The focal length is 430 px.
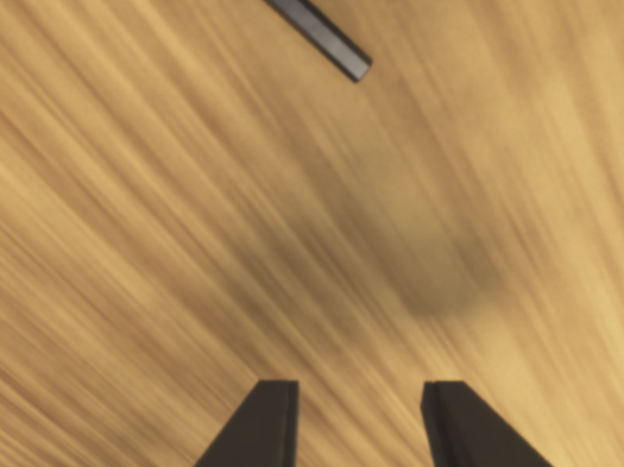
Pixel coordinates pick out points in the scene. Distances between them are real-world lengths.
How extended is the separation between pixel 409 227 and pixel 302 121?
0.132 ft

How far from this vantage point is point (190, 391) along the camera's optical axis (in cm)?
14.9

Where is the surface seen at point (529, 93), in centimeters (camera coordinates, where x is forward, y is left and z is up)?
(10.1, -5.1, 3.3)

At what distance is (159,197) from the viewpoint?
119 millimetres

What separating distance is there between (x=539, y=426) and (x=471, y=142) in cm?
10.4

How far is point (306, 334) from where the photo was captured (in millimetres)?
135

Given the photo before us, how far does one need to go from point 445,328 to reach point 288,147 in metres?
0.072

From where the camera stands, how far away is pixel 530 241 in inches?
4.60

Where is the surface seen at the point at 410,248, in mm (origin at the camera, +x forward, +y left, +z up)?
(120, -28, -4)

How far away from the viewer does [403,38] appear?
0.098 m

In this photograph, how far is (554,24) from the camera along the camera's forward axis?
9.5cm

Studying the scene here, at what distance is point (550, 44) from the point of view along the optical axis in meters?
0.097

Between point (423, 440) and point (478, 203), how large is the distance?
9.1cm

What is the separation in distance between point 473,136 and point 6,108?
0.384 feet

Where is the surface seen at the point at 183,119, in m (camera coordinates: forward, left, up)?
(0.110, 0.032, 0.028)

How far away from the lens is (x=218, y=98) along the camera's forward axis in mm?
107

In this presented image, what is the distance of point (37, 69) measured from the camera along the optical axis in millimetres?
107
